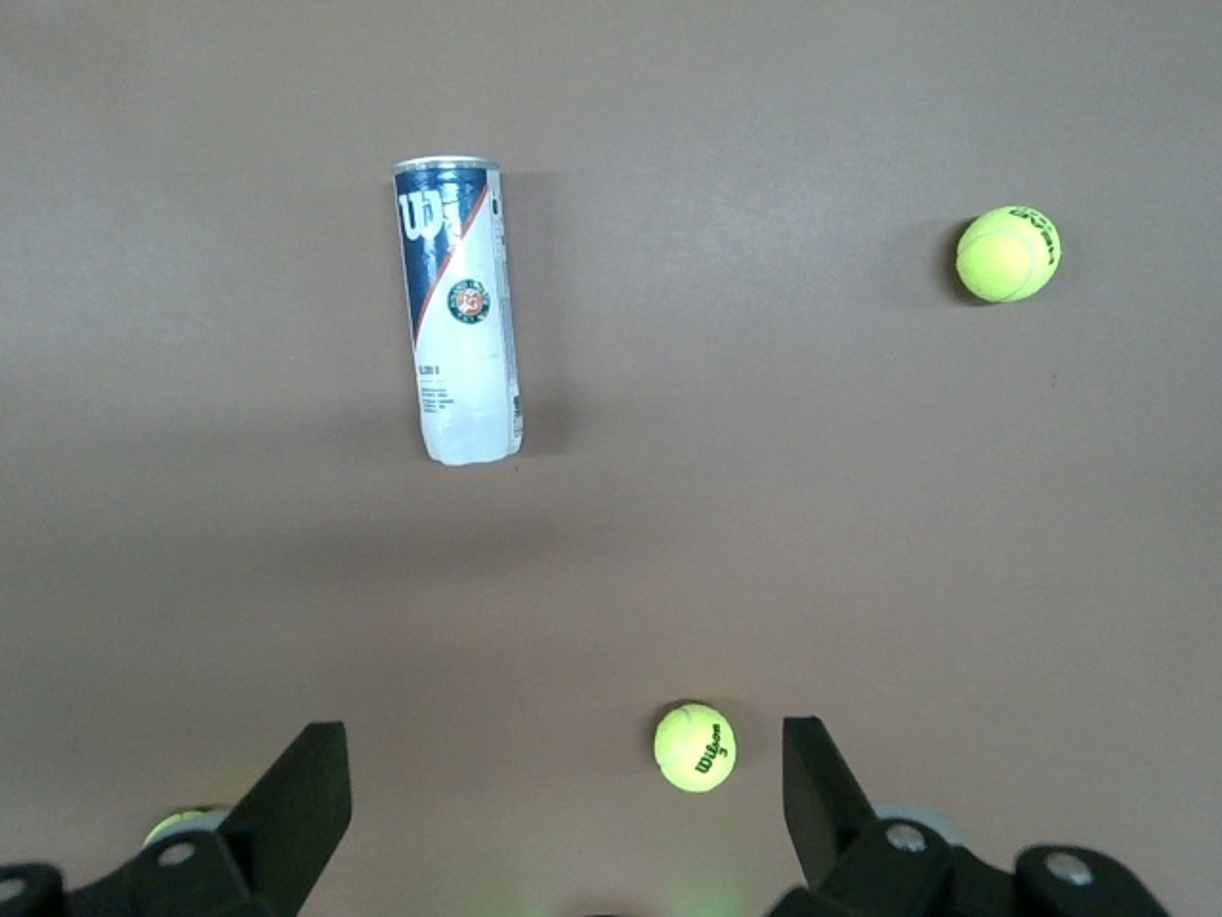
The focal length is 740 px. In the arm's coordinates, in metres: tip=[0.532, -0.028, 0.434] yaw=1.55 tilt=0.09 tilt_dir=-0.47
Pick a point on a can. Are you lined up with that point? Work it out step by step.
Can: at (447, 195)
Spot straight below the gripper: (618, 428)
Offset right in the image ≈ -0.109 m
Offset up in the image ≈ 0.169 m
Image right, in the arm's axes = (cos(yaw), sin(yaw)) = (cos(1.55), sin(1.55)) = (0.021, 1.000)
Image up, in the arm's axes = (-sin(yaw), cos(yaw)) = (-1.000, 0.021)
Move = offset right × image right + offset up × image up = -0.109 × (0.021, 1.000) + 0.169 × (-1.000, 0.021) = (-0.171, -0.105) m
Goal = tip + move = (0.532, -0.028) + (-0.171, -0.105) = (0.361, -0.133) m
Length of the move = √((-0.171)² + (-0.105)²) = 0.201 m
Lined up (within 0.02 m)? 0.201 ≥ 0.02, so no
